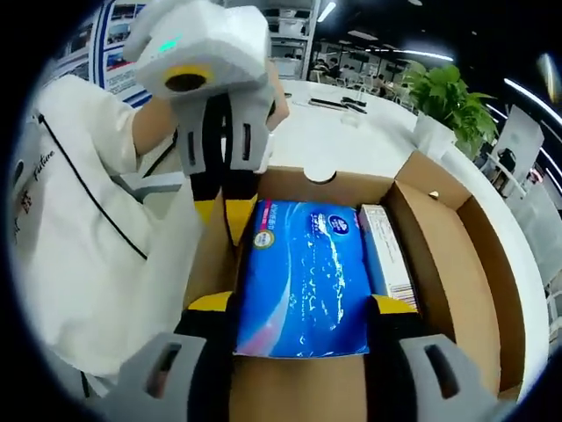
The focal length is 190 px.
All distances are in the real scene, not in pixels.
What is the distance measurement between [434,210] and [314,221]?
132 mm

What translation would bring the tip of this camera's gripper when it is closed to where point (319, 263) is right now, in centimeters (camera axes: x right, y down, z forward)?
(0.6, -2.0, 0.3)

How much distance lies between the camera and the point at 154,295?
143 millimetres

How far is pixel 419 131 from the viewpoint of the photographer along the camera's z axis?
47.1 centimetres

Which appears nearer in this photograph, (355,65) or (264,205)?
(264,205)

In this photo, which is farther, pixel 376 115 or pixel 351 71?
pixel 351 71

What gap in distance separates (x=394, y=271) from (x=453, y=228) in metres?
0.118

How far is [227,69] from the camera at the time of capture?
0.218 feet

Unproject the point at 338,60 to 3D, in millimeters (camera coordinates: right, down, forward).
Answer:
(1024, -3678, 3198)

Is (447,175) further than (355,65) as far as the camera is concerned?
No

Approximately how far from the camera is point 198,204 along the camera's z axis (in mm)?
135

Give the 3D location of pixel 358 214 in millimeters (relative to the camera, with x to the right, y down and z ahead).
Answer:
(62, 1, 176)

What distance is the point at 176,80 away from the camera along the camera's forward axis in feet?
0.188

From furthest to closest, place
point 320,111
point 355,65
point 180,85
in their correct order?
point 355,65 > point 320,111 > point 180,85

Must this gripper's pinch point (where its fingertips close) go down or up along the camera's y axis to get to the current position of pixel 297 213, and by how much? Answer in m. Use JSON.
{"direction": "up", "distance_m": 0.056}

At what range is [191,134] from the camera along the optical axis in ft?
0.381

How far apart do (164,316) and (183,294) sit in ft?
0.116

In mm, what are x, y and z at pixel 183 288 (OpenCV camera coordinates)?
(-119, 79, 158)

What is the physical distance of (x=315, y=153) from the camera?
35.6cm

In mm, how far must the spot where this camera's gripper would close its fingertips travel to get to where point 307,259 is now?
23

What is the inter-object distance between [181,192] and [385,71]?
17.722 ft

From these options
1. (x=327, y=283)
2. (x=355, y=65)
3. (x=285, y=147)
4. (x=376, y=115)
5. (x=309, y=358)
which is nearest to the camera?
(x=309, y=358)

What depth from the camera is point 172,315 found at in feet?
0.446

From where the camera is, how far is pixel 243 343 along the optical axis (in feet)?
0.288

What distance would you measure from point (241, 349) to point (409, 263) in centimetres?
13.8

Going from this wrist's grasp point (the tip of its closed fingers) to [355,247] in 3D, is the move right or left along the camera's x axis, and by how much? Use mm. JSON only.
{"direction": "right", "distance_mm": 38}

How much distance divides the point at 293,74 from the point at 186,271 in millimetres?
2366
